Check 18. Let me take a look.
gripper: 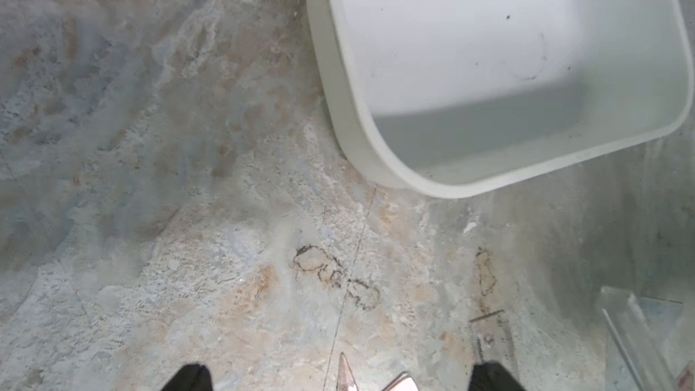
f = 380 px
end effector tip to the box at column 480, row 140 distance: 20.1 cm
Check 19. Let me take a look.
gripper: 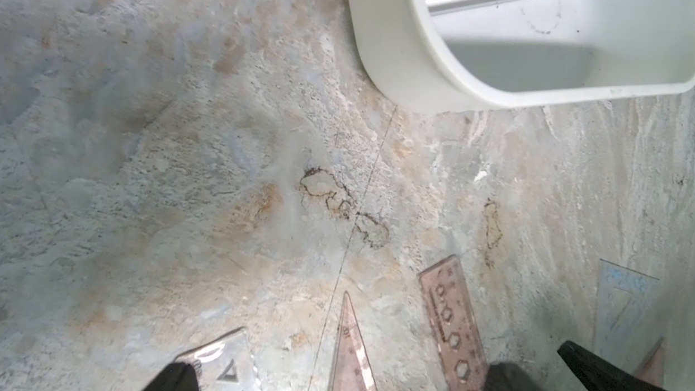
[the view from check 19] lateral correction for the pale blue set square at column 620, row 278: Right
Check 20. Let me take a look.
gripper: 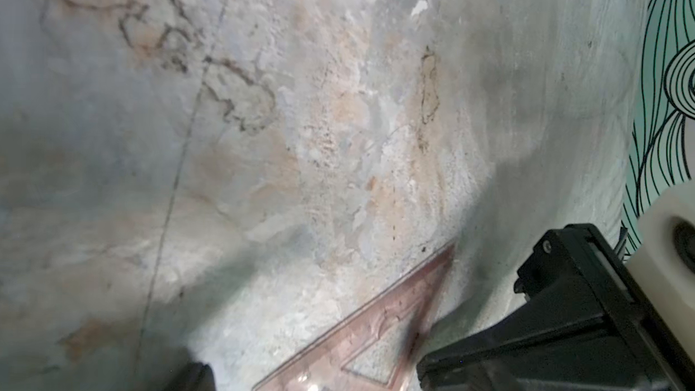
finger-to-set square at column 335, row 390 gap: 5.0 cm
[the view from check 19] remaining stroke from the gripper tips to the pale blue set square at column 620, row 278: 16.1 cm
